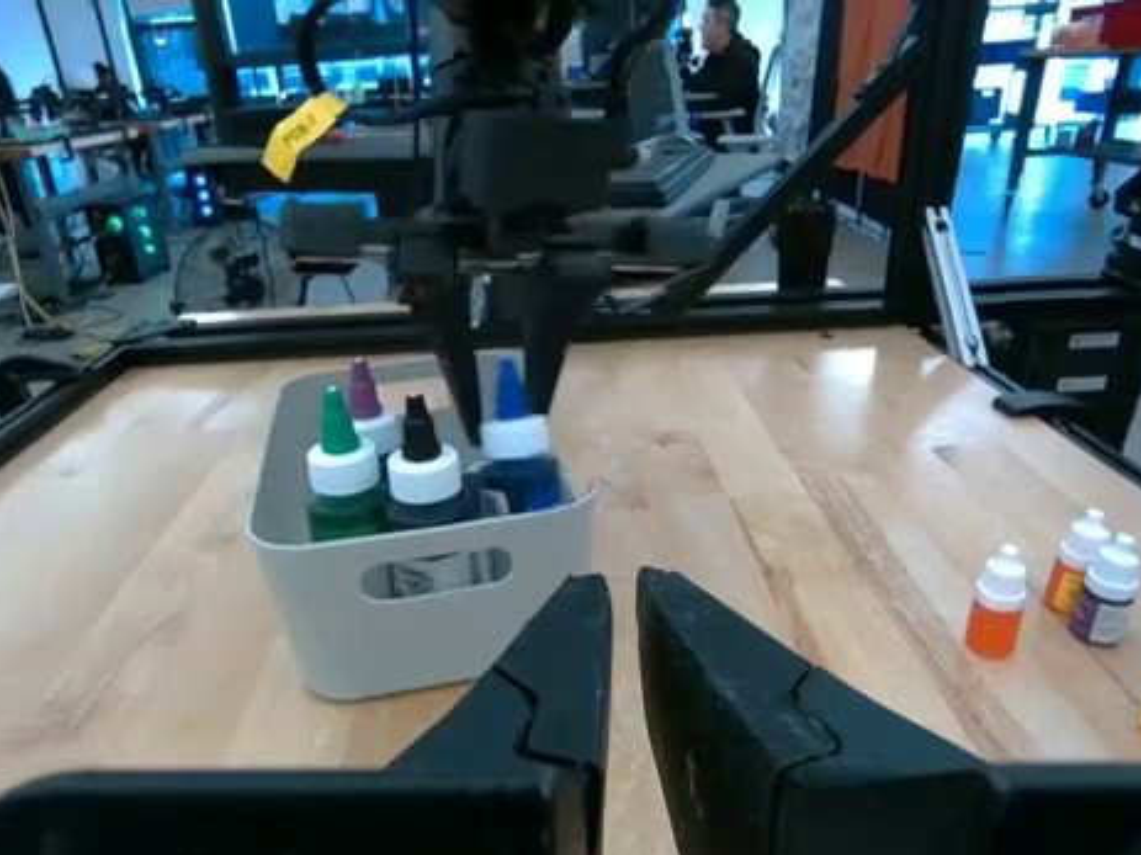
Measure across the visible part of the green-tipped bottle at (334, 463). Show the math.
Physical size ≈ 2.5 cm
Edge pixels: (309, 466), (375, 460)
Size in pixels = √((375 - 309)² + (466 - 460)²) = 66 px
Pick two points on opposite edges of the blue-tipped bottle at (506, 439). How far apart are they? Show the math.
Physical size ≈ 2.8 cm
Edge pixels: (480, 446), (547, 429)
Size in pixels = √((547 - 480)² + (446 - 429)²) = 69 px
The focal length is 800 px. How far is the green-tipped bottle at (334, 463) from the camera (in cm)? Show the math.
Depth = focal length × physical size / size in pixels = 800 × 2.5 / 66 = 30.3 cm
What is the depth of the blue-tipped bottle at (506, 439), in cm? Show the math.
Depth = focal length × physical size / size in pixels = 800 × 2.8 / 69 = 32.5 cm
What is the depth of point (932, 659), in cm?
33.5
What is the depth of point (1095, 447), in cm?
49.7
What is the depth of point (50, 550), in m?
0.457
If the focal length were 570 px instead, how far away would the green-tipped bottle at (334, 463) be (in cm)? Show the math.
Depth = focal length × physical size / size in pixels = 570 × 2.5 / 66 = 21.6 cm
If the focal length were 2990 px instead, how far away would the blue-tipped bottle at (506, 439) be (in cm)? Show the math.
Depth = focal length × physical size / size in pixels = 2990 × 2.8 / 69 = 121.3 cm
